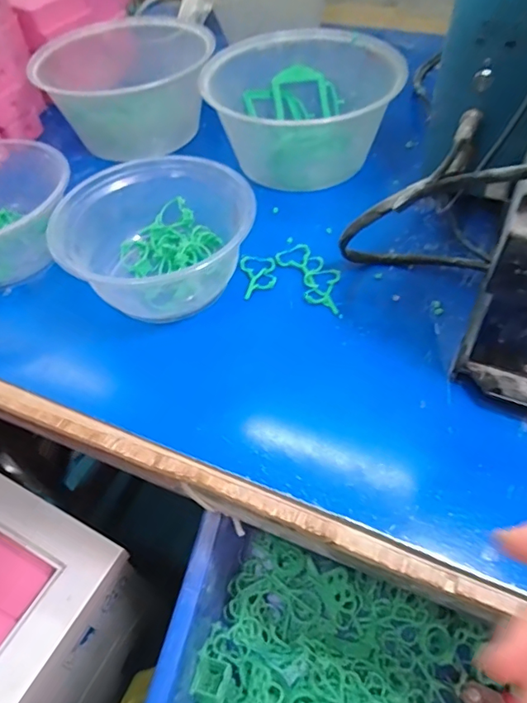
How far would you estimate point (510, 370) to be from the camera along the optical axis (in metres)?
0.296

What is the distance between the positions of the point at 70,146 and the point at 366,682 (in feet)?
1.727

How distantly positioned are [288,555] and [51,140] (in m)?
0.465

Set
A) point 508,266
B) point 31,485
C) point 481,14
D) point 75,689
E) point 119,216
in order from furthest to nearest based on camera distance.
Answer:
point 31,485
point 75,689
point 119,216
point 481,14
point 508,266

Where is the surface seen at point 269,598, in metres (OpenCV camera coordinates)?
(0.005, 0.181, 0.379)

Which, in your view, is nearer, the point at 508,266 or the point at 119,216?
the point at 508,266

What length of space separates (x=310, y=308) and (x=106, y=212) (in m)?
0.168

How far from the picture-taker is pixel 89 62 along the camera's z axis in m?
0.545

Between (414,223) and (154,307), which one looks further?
(414,223)

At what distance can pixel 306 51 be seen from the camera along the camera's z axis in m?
0.476

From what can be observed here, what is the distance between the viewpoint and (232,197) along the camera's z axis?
36.5cm

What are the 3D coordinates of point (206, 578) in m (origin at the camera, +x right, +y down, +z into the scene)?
(-0.036, 0.146, 0.330)

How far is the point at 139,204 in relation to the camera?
40.1cm

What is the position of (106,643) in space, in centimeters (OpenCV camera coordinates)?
(-14.0, 26.1, 46.1)

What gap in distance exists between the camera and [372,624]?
35.2 cm

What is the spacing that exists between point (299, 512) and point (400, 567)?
0.185 ft

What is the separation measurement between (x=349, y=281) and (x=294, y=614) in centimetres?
24.2

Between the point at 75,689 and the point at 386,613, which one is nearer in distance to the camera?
the point at 386,613

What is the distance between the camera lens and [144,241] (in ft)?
1.289

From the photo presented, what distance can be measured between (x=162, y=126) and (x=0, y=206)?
16.0 centimetres

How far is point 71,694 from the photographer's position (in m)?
0.431

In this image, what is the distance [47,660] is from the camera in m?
0.373

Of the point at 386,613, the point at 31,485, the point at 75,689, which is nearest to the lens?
the point at 386,613
